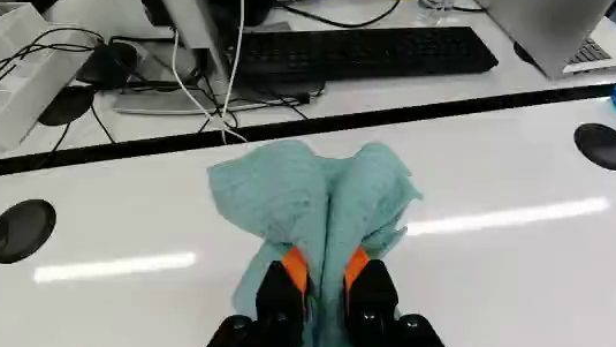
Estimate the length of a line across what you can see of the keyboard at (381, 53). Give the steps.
Actual size ≈ 42.1 cm
Endpoints: (240, 59), (487, 49)
Apparent size = √((487 - 240)² + (59 - 49)²) = 247 px
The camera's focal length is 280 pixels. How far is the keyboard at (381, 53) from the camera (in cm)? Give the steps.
Depth = focal length × actual size / apparent size = 280 × 42.1 / 247 = 47.7 cm
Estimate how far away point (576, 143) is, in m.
0.409
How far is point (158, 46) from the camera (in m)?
0.489
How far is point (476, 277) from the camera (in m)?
0.319
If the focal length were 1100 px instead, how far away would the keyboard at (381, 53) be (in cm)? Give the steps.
Depth = focal length × actual size / apparent size = 1100 × 42.1 / 247 = 187.5 cm
